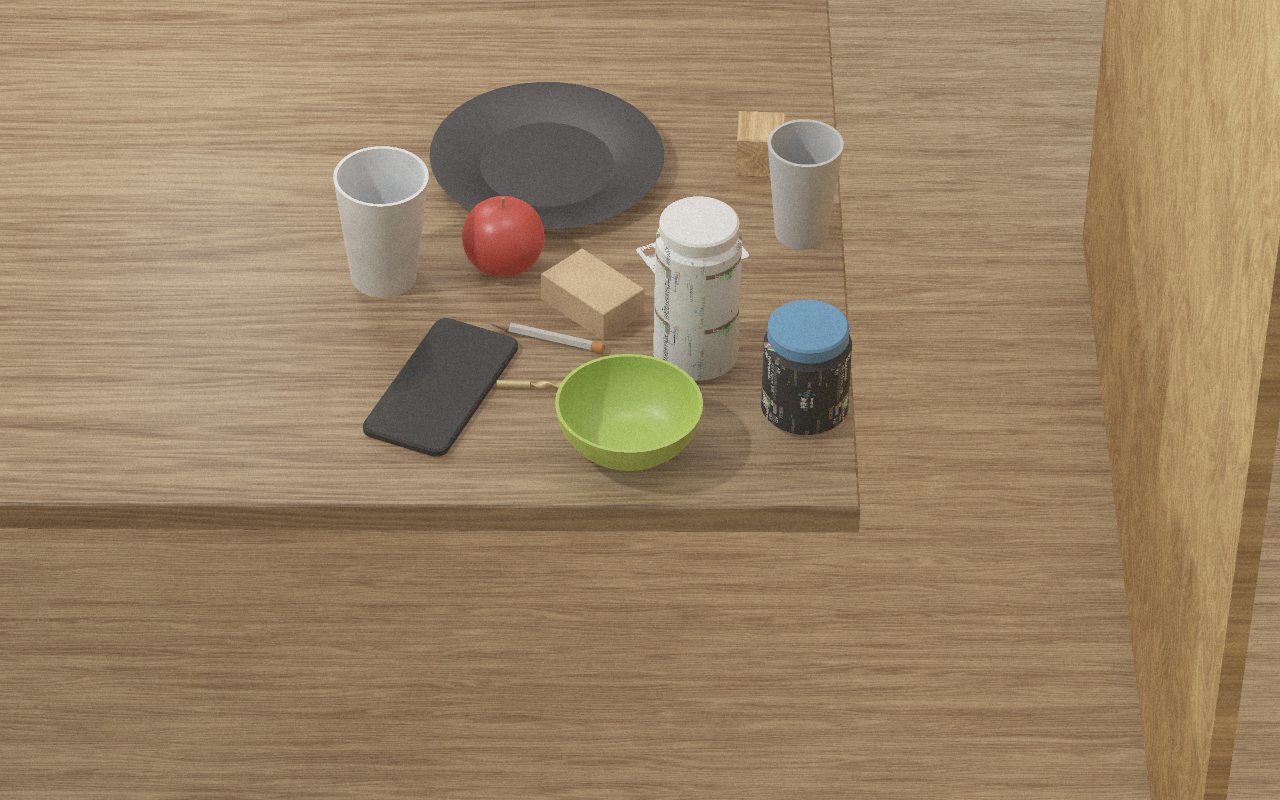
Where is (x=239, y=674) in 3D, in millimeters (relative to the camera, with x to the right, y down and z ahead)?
(-390, 267, 4635)

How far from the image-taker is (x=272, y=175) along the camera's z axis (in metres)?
4.246

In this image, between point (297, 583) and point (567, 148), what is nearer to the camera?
point (567, 148)

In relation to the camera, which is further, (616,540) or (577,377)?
(616,540)

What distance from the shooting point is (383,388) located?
403.5 centimetres

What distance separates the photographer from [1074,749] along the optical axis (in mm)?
4575

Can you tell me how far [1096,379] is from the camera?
4.977m

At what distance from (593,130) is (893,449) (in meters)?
0.733

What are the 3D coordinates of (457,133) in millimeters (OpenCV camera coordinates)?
(-164, -239, 4275)

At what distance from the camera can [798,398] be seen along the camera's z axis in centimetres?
396.4

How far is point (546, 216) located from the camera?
419.1cm

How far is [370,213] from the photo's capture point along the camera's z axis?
4.047 m

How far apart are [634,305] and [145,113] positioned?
0.525 meters

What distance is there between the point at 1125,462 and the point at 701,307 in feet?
2.901

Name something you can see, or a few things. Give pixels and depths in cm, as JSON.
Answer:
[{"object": "pencil", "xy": [551, 337], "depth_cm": 407.6}, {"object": "box", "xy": [592, 294], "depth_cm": 408.4}]

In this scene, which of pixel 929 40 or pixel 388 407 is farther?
pixel 929 40

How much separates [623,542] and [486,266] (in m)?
0.723

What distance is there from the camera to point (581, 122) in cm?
430.0
